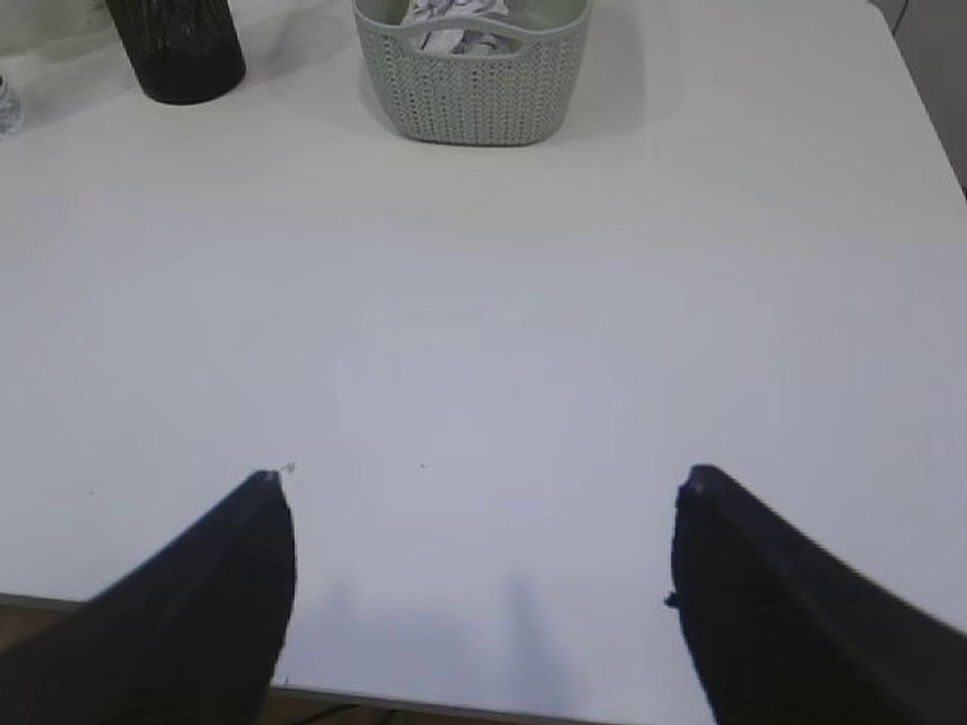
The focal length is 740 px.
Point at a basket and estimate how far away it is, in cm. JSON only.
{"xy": [470, 68], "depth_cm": 46.3}
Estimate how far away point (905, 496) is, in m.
0.354
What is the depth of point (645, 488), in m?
0.357
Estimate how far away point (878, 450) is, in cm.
36.9
